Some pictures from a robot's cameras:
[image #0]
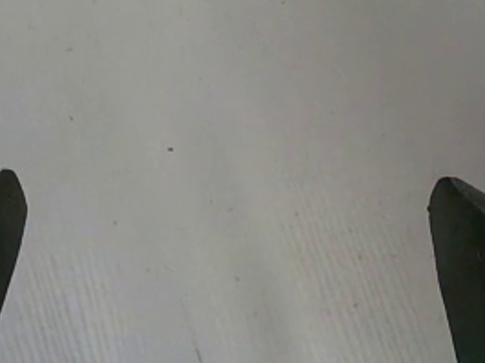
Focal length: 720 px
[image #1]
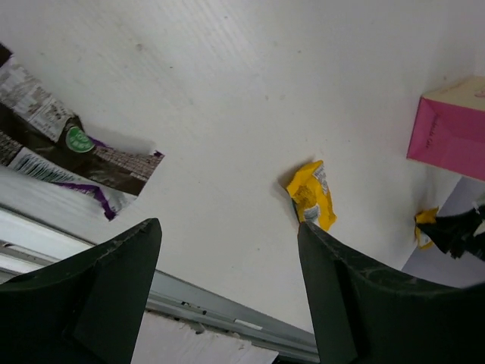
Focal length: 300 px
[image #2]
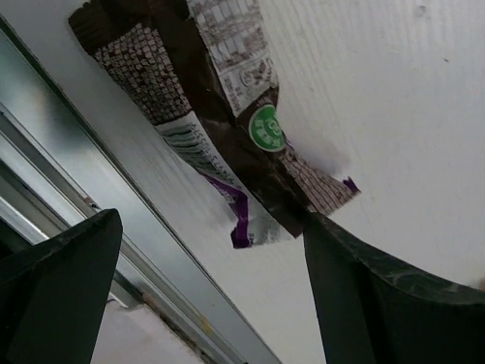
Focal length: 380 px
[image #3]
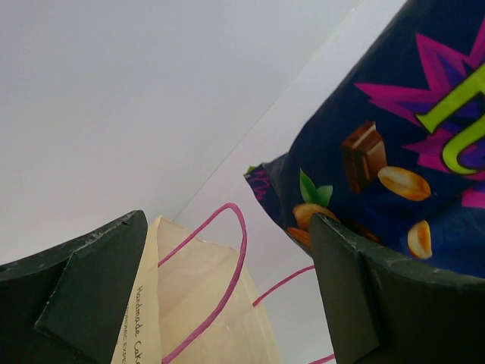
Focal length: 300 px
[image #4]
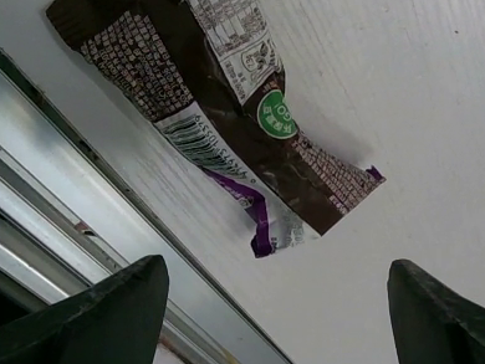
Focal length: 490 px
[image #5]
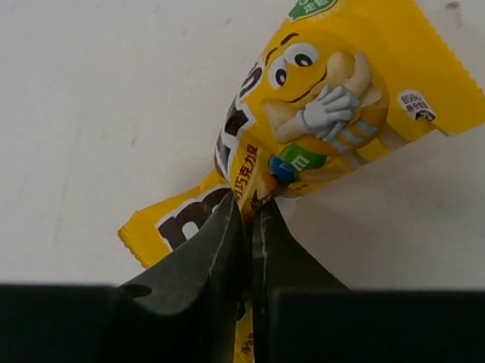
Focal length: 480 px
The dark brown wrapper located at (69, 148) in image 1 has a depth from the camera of 174 millimeters.
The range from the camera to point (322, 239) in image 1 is 105 millimeters.
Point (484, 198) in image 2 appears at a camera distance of 212 millimeters.
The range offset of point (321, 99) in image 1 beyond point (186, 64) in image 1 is 107 millimeters.
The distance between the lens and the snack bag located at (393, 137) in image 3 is 107 millimeters.
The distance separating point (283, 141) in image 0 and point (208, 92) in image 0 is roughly 47 millimeters.
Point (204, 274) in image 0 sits 362 millimeters from the camera.
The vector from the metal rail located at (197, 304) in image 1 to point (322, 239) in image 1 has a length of 272 millimeters.
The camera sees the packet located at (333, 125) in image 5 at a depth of 122 millimeters.
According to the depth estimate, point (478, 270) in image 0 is 124 millimeters from the camera.
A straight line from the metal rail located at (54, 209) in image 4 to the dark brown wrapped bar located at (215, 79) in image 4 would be 89 millimeters long.
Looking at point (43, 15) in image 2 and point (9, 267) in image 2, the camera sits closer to point (9, 267) in image 2.
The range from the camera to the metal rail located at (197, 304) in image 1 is 339 millimeters.
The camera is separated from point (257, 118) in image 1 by 282 millimeters.
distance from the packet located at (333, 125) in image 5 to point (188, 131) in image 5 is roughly 94 millimeters
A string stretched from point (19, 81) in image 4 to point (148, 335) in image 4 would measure 99 millimeters.
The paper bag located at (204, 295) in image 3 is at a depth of 334 millimeters.
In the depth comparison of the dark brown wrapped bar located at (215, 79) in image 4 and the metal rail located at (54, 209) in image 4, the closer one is the dark brown wrapped bar.
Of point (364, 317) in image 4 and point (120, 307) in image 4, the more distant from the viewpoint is point (364, 317) in image 4.
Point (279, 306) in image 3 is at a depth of 589 millimeters.
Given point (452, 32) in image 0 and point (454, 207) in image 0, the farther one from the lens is point (452, 32) in image 0.
